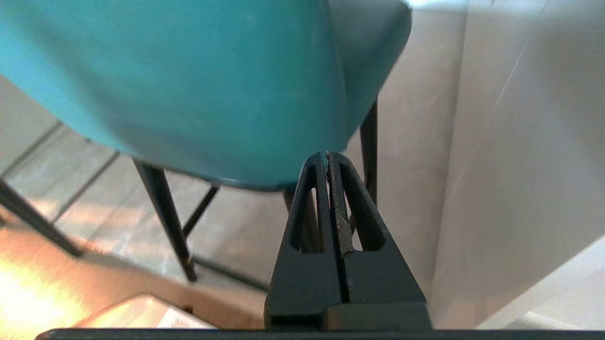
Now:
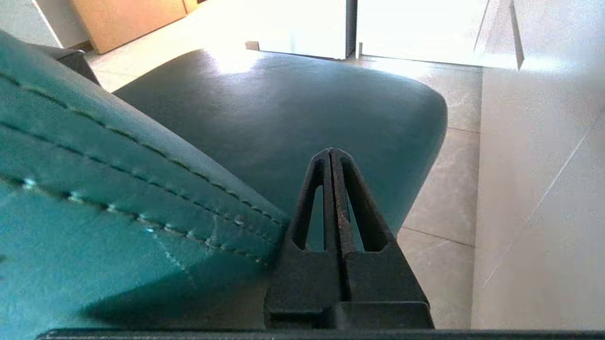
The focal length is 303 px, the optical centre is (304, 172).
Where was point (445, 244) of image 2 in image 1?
[422, 173]
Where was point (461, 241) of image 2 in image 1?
[437, 169]
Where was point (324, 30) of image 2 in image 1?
out of view
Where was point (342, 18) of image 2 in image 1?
out of view
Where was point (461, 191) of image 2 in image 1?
[439, 128]
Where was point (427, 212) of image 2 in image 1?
[408, 147]
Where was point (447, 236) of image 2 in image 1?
[424, 166]
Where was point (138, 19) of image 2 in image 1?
out of view
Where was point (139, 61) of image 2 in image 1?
hidden
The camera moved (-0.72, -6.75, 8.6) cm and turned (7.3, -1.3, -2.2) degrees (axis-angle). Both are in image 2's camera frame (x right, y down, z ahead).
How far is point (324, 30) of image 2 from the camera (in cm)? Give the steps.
Same point in image 1: out of view, so can't triangulate
Depth by eye ≈ 179.7 cm
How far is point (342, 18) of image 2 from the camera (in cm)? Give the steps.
Same point in image 1: out of view, so can't triangulate
Depth by eye ≈ 169.9 cm
